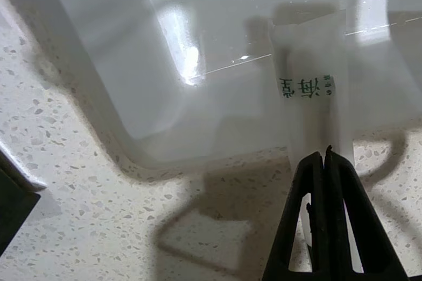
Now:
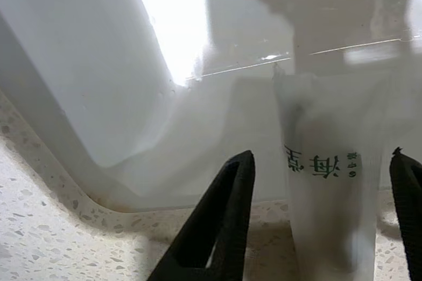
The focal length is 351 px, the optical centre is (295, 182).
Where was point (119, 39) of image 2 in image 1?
[141, 42]
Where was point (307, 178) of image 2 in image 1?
[297, 100]
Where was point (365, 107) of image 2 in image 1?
[332, 42]
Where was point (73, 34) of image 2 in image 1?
[110, 34]
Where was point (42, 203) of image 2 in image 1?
[94, 153]
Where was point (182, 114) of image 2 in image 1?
[191, 103]
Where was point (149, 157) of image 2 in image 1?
[168, 133]
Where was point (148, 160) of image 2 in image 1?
[168, 135]
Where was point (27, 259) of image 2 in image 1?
[74, 215]
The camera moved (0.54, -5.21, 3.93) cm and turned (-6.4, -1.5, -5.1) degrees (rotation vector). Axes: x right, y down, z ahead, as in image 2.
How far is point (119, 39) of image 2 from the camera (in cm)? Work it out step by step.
In image 1: (141, 42)
Lens distortion: small
Without the rotation = (141, 42) rotated by (6.4, 1.5, 5.1) degrees = (159, -18)
Parallax in y = -18 − 39 = -57 px
Pixels from centre = -18 − 182 = -200 px
Depth = (focal length × move down − pixels from centre × move ahead) ÷ parallax = (351 × (-5.21) − (-200) × 3.93) ÷ (-57) = (-1828.71 − (-786)) ÷ (-57) = -1042.71 ÷ (-57) = 18.3 cm
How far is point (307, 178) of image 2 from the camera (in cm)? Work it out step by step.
In image 1: (297, 100)
Lens distortion: small
Without the rotation = (297, 100) rotated by (6.4, 1.5, 5.1) degrees = (316, 58)
Parallax in y = 58 − 178 = -120 px
Pixels from centre = 58 − 182 = -124 px
Depth = (focal length × move down − pixels from centre × move ahead) ÷ parallax = (351 × (-5.21) − (-124) × 3.93) ÷ (-120) = (-1828.71 − (-487.32)) ÷ (-120) = -1341.39 ÷ (-120) = 11.2 cm
